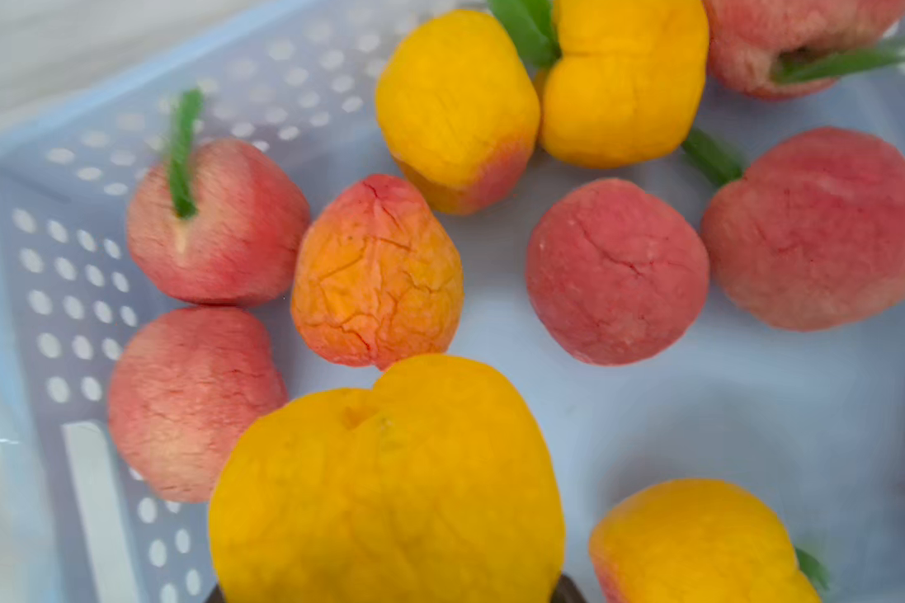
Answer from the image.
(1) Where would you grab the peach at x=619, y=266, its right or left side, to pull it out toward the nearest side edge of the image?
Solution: right
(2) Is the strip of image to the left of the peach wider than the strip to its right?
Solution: yes
